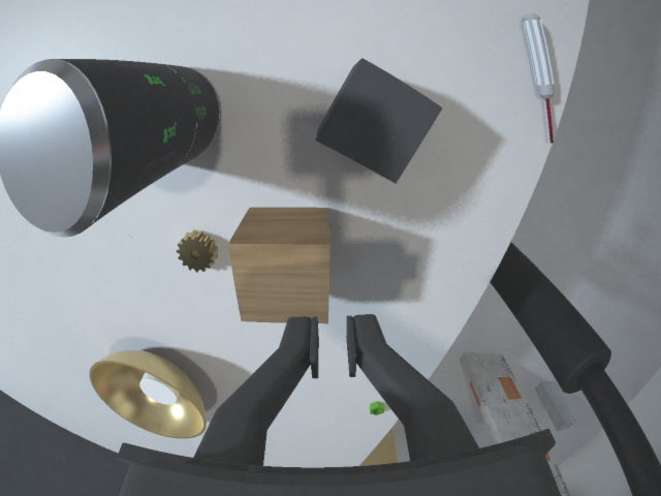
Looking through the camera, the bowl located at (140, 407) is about 29.4 centimeters away.
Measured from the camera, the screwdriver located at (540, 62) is 15.1 centimeters away.
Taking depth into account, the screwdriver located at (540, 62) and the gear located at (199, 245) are 27.2 centimeters apart.
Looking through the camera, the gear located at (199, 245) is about 21.1 centimeters away.
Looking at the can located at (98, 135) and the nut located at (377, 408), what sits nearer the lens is the can.
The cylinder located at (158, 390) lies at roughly 27.1 centimeters from the camera.
